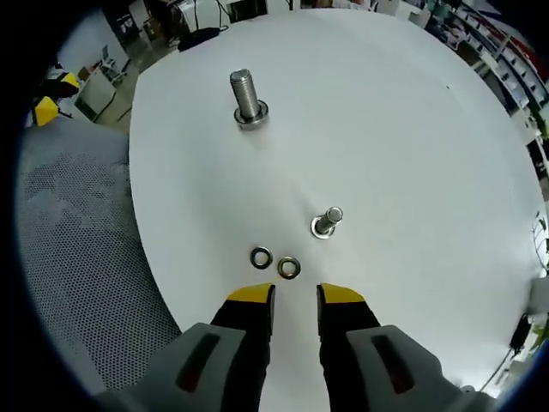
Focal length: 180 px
Prompt: Tell me the distance from the camera to the grey threaded steel stud at (252, 111).
Response: 161 millimeters.

Prompt: How much is the distance from the grey threaded steel stud at (252, 111) to the washer at (258, 249)?
Response: 132 millimeters.

Prompt: What depth would a depth sensor at the camera report for the washer at (258, 249)?
Response: 151 millimeters.

Prompt: I need the width of the washer at (258, 249).
Response: 19 millimeters.

